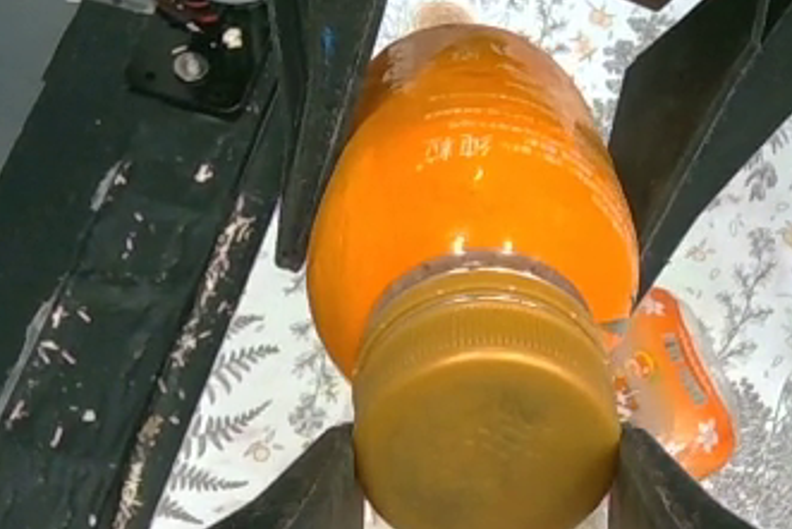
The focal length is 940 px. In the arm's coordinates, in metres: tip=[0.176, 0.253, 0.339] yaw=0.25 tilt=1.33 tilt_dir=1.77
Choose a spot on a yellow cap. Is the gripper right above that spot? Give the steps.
Yellow cap: at (484, 391)
Where the gripper would land: (489, 449)
Gap right in the image ≈ -0.005 m
Gap up in the image ≈ 0.001 m
Image right, in the arm's axes = (cos(yaw), sin(yaw)) = (cos(0.25), sin(0.25)) = (0.969, 0.247)
Image up, in the arm's axes = (-sin(yaw), cos(yaw)) = (-0.247, 0.969)
Move = gap right × image right + gap up × image up = -0.005 × (0.969, 0.247) + 0.001 × (-0.247, 0.969) = (-0.005, 0.000) m
New position = tip + move = (0.176, 0.253) + (-0.005, 0.000) = (0.171, 0.253) m
Length of the move = √((-0.005)² + 0.000²) = 0.005 m
Lined up (within 0.02 m)? 0.005 < 0.02, so yes
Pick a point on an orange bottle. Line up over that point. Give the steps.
Orange bottle: at (474, 240)
Where the gripper would land: (489, 449)
Gap right in the image ≈ -0.005 m
Gap up in the image ≈ 0.031 m
Image right, in the arm's axes = (cos(yaw), sin(yaw)) = (cos(0.25), sin(0.25)) = (0.969, 0.247)
Image up, in the arm's axes = (-sin(yaw), cos(yaw)) = (-0.247, 0.969)
Move = gap right × image right + gap up × image up = -0.005 × (0.969, 0.247) + 0.031 × (-0.247, 0.969) = (-0.013, 0.029) m
New position = tip + move = (0.176, 0.253) + (-0.013, 0.029) = (0.163, 0.282) m
Length of the move = √((-0.013)² + 0.029²) = 0.032 m
Already lined up (within 0.02 m)? 0.032 ≥ 0.02, so no
